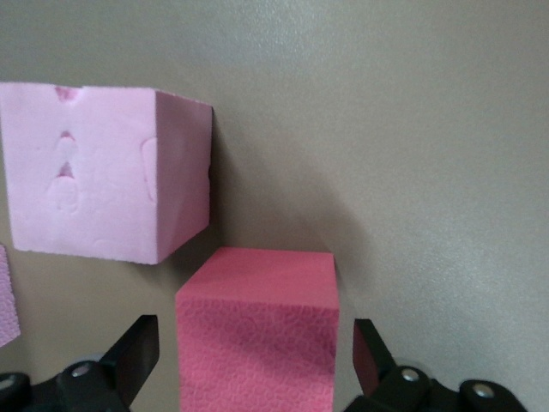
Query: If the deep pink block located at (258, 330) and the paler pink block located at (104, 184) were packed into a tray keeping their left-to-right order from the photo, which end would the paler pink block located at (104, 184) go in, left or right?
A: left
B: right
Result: A
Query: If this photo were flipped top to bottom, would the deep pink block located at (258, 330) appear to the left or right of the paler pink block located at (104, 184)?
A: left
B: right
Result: B
